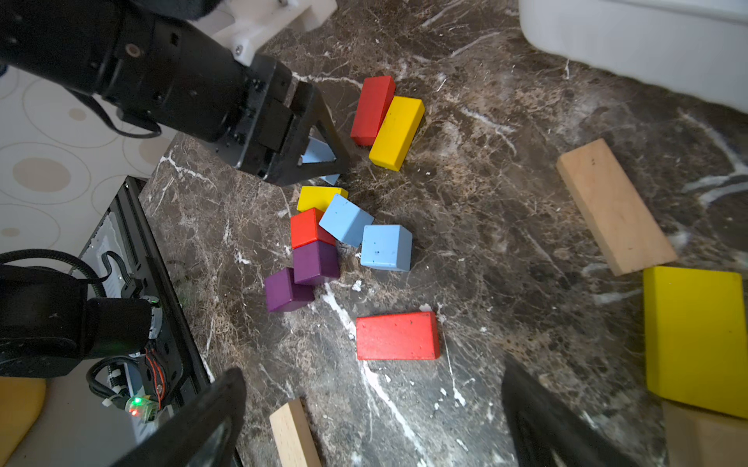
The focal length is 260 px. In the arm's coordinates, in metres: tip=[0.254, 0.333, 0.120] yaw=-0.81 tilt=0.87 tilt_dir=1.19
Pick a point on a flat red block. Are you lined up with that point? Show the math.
Flat red block: pixel (396, 336)
Spot straight below the gripper: (435, 353)
Error right in the picture ≈ -0.027 m
Error up in the picture ≈ 0.009 m
Picture right, in the arm's axes = (cos(yaw), sin(yaw)) = (cos(-0.81), sin(-0.81)) = (0.689, -0.724)
Picture up, in the arm's axes = (-sin(yaw), cos(yaw)) = (0.724, 0.689)
Move = error right * picture right + error up * picture up = -0.027 * (0.689, -0.724) + 0.009 * (0.724, 0.689) = (-0.012, 0.026) m
Target = tip + move = (0.254, 0.333) + (-0.012, 0.026) = (0.242, 0.359) m
Length of the move = sqrt((-0.012)^2 + 0.026^2) = 0.029 m
Lined up (within 0.02 m)? 0.029 >= 0.02, so no
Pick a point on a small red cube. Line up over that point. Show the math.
Small red cube: pixel (307, 228)
Spot straight below the gripper: (435, 353)
Error right in the picture ≈ -0.103 m
Error up in the picture ≈ 0.091 m
Picture right, in the arm's axes = (cos(yaw), sin(yaw)) = (cos(-0.81), sin(-0.81)) = (0.689, -0.724)
Picture up, in the arm's axes = (-sin(yaw), cos(yaw)) = (0.724, 0.689)
Move = error right * picture right + error up * picture up = -0.103 * (0.689, -0.724) + 0.091 * (0.724, 0.689) = (-0.005, 0.137) m
Target = tip + move = (0.254, 0.333) + (-0.005, 0.137) = (0.249, 0.470) m
Length of the move = sqrt((-0.005)^2 + 0.137^2) = 0.137 m
Lined up already (within 0.02 m)? 0.137 >= 0.02, so no
